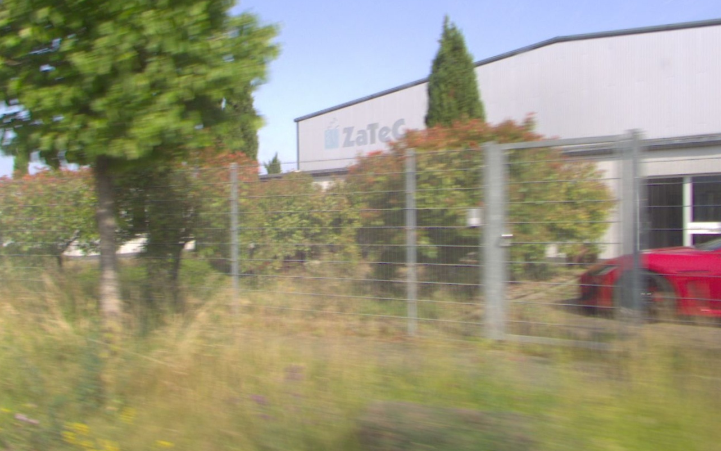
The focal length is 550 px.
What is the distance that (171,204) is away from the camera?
7808 millimetres

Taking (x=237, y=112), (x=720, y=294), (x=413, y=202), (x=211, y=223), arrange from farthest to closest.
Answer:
(x=211, y=223) → (x=720, y=294) → (x=413, y=202) → (x=237, y=112)

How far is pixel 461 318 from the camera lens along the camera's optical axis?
7.40 metres

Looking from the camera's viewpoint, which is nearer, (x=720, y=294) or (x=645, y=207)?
(x=645, y=207)

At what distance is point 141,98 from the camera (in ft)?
11.6

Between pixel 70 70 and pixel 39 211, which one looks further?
pixel 39 211

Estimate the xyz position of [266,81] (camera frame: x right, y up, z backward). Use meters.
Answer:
(-0.66, 0.97, -3.80)

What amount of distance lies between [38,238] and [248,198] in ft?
13.5

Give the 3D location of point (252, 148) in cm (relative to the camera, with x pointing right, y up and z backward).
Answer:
(-391, 265, -1953)

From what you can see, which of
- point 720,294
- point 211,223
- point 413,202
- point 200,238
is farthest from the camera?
point 211,223

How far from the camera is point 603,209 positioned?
1071cm

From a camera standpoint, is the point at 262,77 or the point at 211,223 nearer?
the point at 262,77

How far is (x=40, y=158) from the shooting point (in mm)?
4652

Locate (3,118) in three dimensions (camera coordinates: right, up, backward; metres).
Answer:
(-2.88, 0.83, -4.23)

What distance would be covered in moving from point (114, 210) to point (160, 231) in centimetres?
344

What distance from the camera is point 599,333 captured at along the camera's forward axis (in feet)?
21.6

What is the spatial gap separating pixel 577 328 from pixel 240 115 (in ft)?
15.7

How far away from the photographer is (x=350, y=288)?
7.81 m

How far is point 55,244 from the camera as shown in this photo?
9.41 m

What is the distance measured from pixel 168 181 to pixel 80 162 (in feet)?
11.0

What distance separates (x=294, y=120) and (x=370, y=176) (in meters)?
29.5

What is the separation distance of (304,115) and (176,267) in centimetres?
2796

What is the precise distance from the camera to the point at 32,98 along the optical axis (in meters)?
3.46
